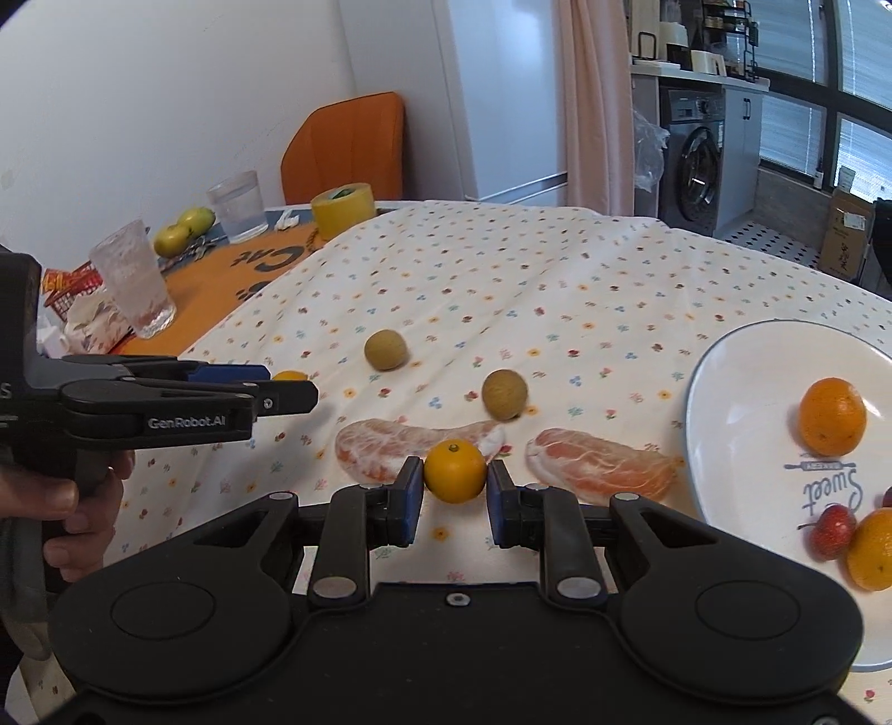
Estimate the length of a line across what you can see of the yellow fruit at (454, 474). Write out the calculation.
Physical span ≈ 2.2 cm
Edge pixels: (454, 439), (454, 503)
Apparent span = 503 - 439 = 64 px
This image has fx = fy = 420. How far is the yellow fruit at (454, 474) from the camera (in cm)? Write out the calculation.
Depth = focal length * physical span / apparent span = 420 * 2.2 / 64 = 14.4 cm
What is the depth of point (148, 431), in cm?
12.2
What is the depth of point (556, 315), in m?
0.291
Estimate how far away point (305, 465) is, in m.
0.219
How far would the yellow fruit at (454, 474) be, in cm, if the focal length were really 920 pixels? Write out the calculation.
Depth = focal length * physical span / apparent span = 920 * 2.2 / 64 = 31.6 cm
